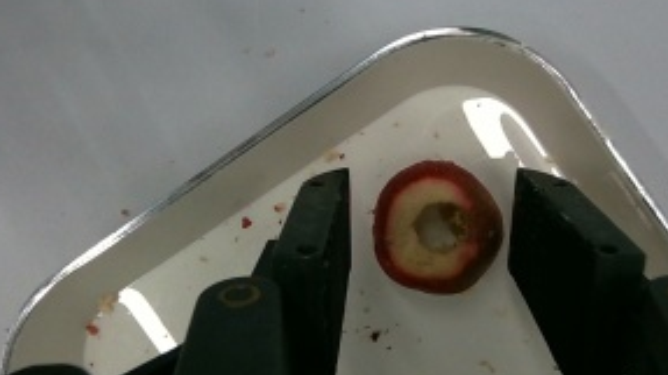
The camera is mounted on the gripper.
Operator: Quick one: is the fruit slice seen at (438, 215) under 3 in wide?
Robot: Yep
